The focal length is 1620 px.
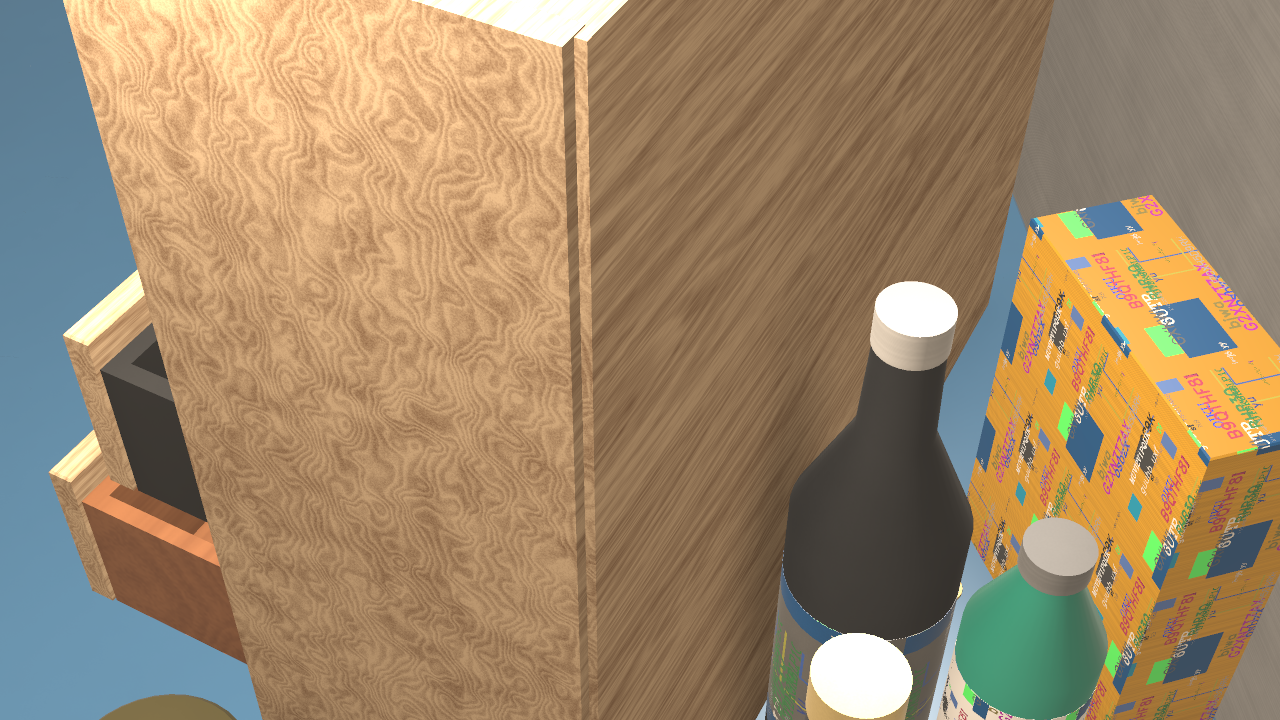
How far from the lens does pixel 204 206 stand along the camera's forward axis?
0.473 metres

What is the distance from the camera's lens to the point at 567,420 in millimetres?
454

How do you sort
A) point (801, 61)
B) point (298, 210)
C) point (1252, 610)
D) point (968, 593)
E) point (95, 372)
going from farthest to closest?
1. point (968, 593)
2. point (1252, 610)
3. point (95, 372)
4. point (801, 61)
5. point (298, 210)

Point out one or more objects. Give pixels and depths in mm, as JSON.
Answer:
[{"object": "bottle", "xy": [879, 514], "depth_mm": 633}]

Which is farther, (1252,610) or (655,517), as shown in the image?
(1252,610)

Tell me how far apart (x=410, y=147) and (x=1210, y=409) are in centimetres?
39.4

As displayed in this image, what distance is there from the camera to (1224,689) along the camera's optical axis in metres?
0.790

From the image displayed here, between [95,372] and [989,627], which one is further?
[989,627]

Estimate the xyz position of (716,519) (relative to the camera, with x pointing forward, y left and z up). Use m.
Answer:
(0.615, -0.029, -0.060)

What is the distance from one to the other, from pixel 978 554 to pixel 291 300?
20.37 inches

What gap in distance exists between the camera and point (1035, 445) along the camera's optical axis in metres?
0.797

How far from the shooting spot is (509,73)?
380mm

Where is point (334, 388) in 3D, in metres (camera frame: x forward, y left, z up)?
(0.501, 0.094, -0.009)

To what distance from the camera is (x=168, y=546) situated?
672mm

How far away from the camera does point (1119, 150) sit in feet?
4.962

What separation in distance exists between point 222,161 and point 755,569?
0.332m

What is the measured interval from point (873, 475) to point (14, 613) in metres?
0.488

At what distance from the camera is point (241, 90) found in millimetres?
432
